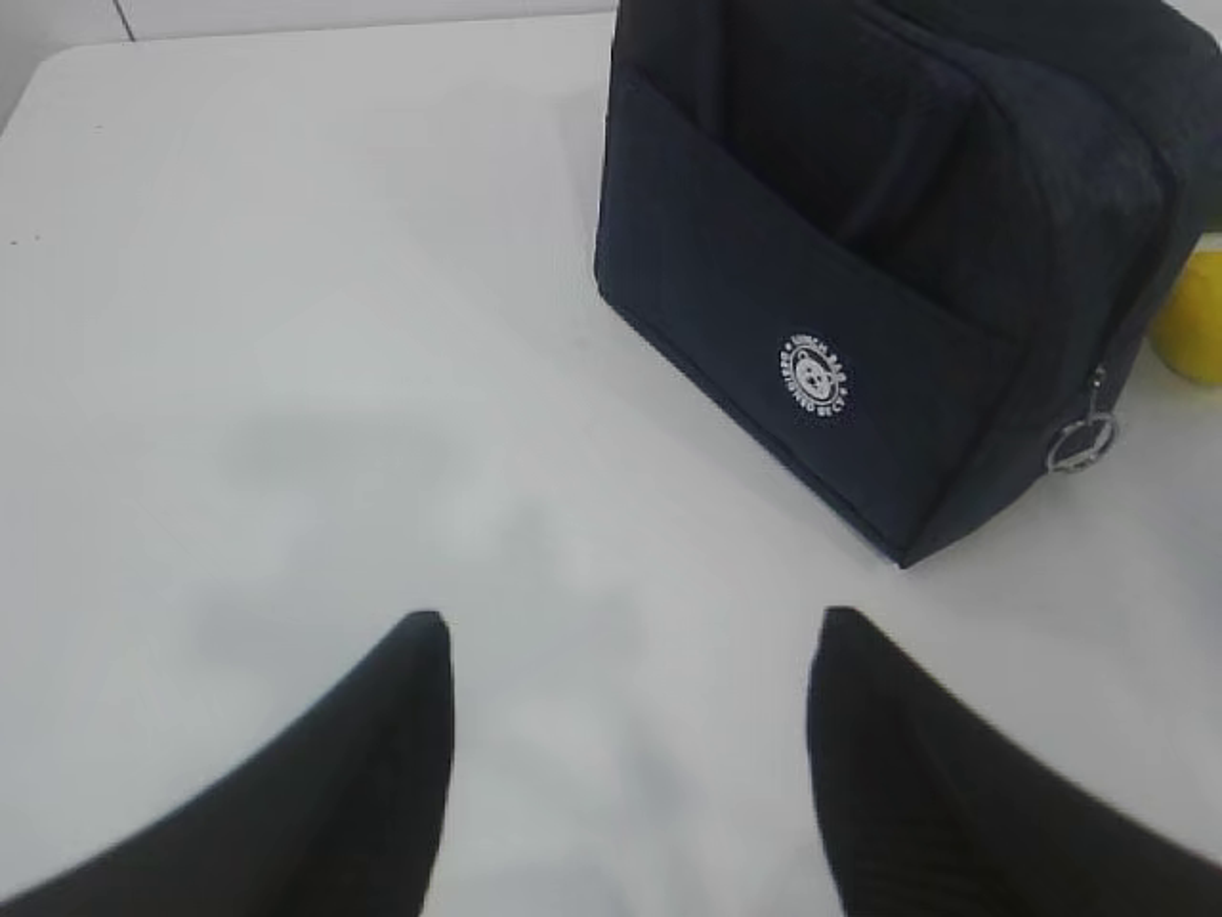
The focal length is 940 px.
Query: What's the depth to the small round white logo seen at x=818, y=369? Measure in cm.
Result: about 35.9 centimeters
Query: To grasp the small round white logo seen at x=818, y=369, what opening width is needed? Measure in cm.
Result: about 3.4 centimeters
